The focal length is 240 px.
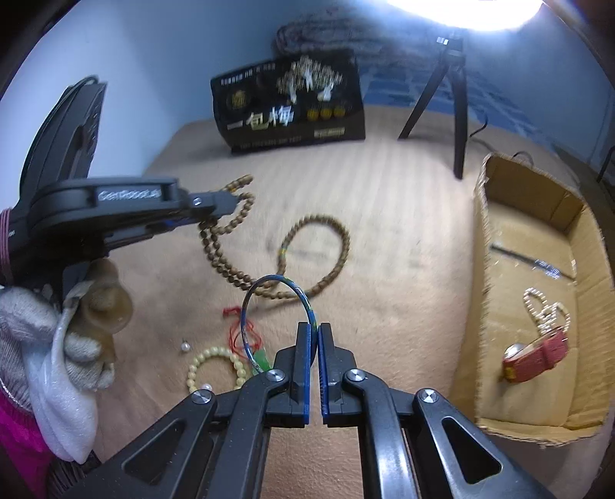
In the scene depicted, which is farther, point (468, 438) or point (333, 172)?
point (333, 172)

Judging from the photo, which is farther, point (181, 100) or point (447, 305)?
point (181, 100)

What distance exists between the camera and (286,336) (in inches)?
7.56

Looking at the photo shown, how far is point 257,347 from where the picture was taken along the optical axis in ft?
0.63

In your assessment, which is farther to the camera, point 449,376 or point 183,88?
point 183,88

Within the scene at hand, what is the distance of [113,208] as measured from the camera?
0.08m

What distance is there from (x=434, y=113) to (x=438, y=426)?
0.53 meters

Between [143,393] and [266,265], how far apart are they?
20.2cm

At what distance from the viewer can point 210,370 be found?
0.19 m

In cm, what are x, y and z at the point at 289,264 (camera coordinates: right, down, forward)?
(-2.0, -0.2, 23.0)

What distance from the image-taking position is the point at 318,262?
0.23 metres

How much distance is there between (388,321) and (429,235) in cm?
10.2

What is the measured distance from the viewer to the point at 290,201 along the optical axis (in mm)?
279

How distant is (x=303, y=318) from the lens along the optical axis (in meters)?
0.20

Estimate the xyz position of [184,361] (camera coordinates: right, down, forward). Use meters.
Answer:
(-0.122, 0.093, 0.194)

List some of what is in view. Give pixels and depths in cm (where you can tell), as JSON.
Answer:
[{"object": "thin blue bangle", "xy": [268, 291]}, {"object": "loose pearl", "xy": [185, 346], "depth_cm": 19.7}, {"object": "pearl strand", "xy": [545, 311]}, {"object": "red-strapped watch", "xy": [538, 354]}, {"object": "open cardboard box", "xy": [480, 268]}]

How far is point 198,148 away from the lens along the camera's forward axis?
43.6cm
